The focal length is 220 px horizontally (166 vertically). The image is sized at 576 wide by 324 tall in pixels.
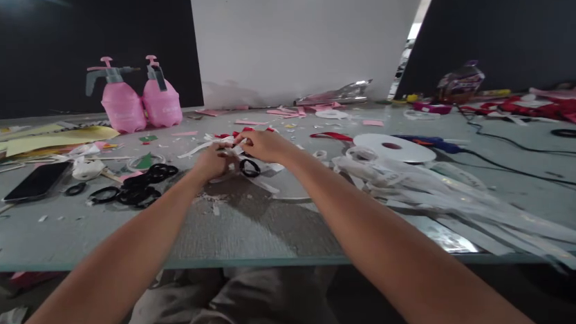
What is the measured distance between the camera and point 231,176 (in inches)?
17.40

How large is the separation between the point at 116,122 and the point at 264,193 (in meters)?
0.566

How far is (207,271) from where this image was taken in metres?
0.475

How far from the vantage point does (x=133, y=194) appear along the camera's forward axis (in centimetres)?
34.8

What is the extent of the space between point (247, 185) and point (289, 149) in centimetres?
12.6

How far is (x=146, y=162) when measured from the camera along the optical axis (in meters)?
0.465

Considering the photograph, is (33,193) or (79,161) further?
(79,161)

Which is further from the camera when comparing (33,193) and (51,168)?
(51,168)

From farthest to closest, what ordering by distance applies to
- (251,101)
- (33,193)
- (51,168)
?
(251,101), (51,168), (33,193)

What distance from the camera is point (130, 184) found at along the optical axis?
1.171ft

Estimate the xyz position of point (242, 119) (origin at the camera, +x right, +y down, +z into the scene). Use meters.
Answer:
(-0.160, -0.206, 0.794)

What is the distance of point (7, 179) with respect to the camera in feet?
1.116

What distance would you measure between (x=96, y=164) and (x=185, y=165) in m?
0.200

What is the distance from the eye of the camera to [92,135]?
57.3 cm

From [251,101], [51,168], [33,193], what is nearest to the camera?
[33,193]

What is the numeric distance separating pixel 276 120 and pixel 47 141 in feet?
2.558

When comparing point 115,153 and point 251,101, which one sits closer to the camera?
point 115,153

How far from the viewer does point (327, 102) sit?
1.030 m

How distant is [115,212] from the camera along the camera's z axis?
1.052 feet

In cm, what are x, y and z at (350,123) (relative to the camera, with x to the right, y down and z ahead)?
(19.4, -17.0, 80.7)

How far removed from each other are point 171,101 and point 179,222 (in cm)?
55.6

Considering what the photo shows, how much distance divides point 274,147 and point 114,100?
0.551m

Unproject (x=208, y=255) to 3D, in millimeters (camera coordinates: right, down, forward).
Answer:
(-100, 160, 291)
